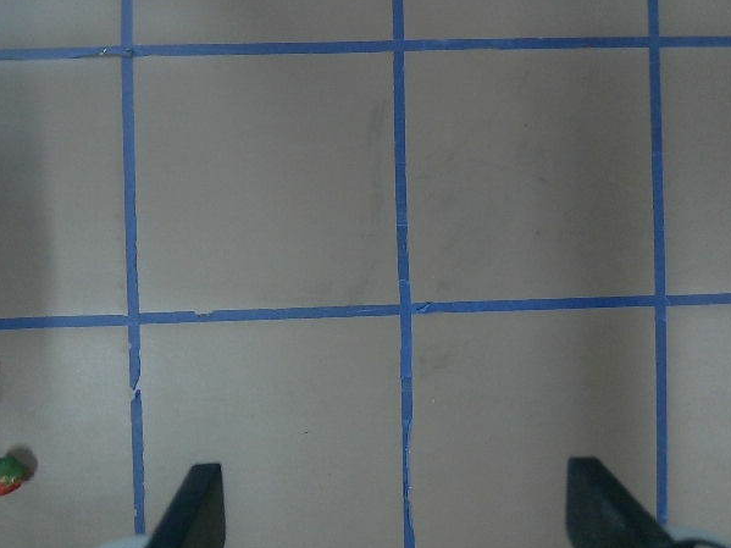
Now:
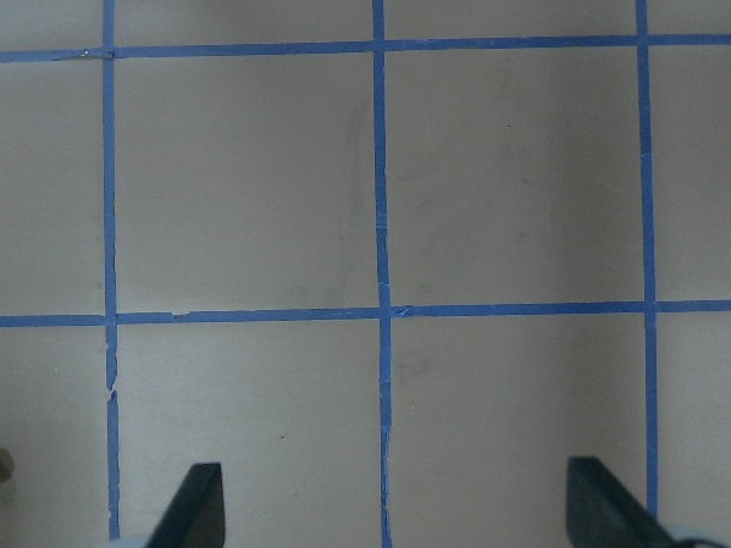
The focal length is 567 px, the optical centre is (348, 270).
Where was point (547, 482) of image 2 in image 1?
[562, 471]
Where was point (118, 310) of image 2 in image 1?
[141, 310]
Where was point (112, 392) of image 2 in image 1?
[136, 391]
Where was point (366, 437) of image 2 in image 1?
[388, 431]
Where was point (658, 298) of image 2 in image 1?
[668, 292]
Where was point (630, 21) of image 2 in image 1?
[642, 23]
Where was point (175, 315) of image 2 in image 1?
[198, 314]
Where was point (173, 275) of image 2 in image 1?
[196, 274]
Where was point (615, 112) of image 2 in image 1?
[628, 112]
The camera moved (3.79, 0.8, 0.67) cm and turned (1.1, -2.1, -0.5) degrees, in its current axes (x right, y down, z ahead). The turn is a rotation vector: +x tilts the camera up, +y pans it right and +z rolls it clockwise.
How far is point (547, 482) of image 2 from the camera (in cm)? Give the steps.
In image 1: (562, 471)
Lens distortion: small
Without the rotation = (562, 471) rotated by (-1.1, 2.1, 0.5) degrees = (586, 488)
Parallax in x = 586 − 547 = 39 px
Pixels from centre = 586 − 348 = 238 px
Depth = (focal length × move right − pixels from centre × move ahead) / parallax = (567 × 3.79 − 238 × 0.67) / 39 = (2148.93 − 159.46) / 39 = 1989.47 / 39 = 51.0 cm
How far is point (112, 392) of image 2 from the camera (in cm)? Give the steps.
In image 1: (136, 391)
Lens distortion: small
Without the rotation = (136, 391) rotated by (-1.1, 2.1, 0.5) degrees = (157, 399)
Parallax in x = 157 − 112 = 45 px
Pixels from centre = 157 − 348 = -191 px
Depth = (focal length × move right − pixels from centre × move ahead) / parallax = (567 × 3.79 − (-191) × 0.67) / 45 = (2148.93 − (-127.97)) / 45 = 2276.9 / 45 = 50.6 cm
